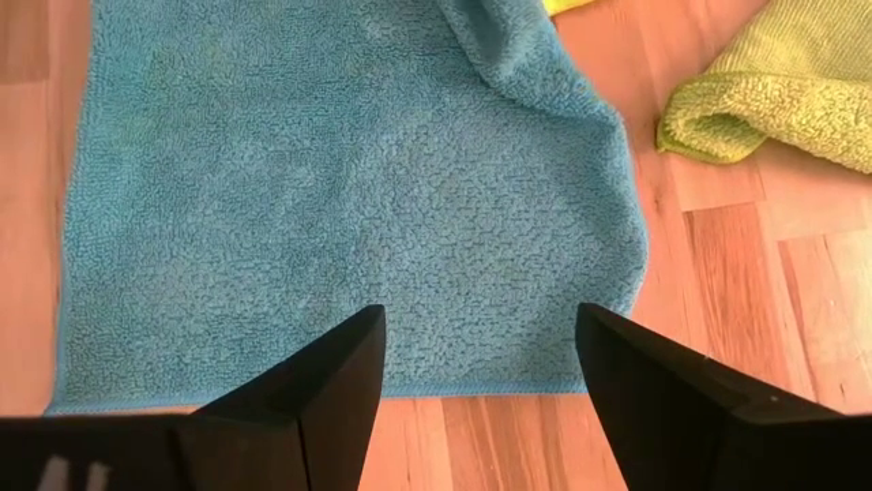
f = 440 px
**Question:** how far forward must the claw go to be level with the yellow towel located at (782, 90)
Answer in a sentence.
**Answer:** Ignoring sideways offset, the yellow towel located at (782, 90) is ahead of the fingertips along the gripper's axis by 106 millimetres.

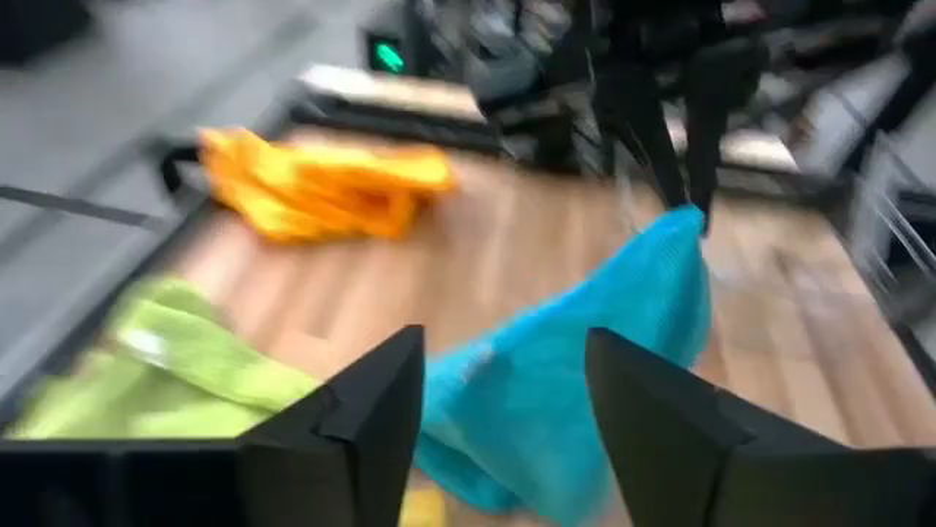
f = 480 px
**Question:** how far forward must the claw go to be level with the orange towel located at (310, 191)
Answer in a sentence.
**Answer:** Ignoring sideways offset, the orange towel located at (310, 191) is ahead of the fingertips along the gripper's axis by 385 millimetres.

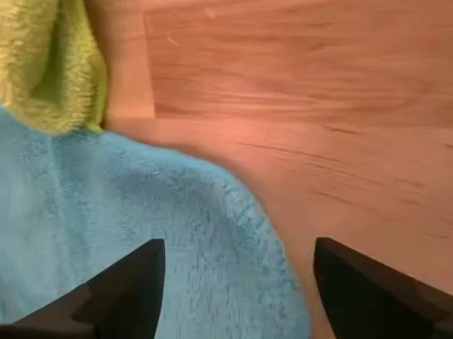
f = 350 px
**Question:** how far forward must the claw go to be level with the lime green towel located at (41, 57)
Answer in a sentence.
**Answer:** Ignoring sideways offset, the lime green towel located at (41, 57) is ahead of the fingertips along the gripper's axis by 44 millimetres.

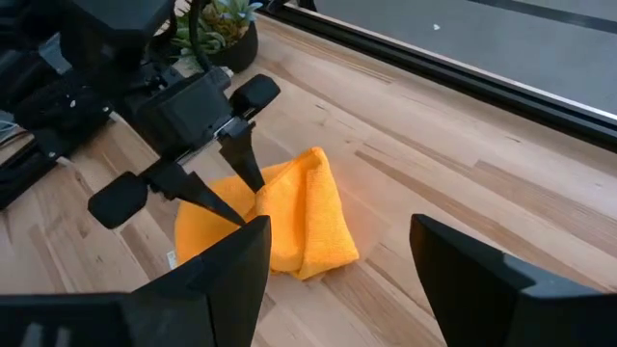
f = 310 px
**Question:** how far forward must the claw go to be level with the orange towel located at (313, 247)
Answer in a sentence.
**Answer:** Ignoring sideways offset, the orange towel located at (313, 247) is ahead of the fingertips along the gripper's axis by 164 millimetres.

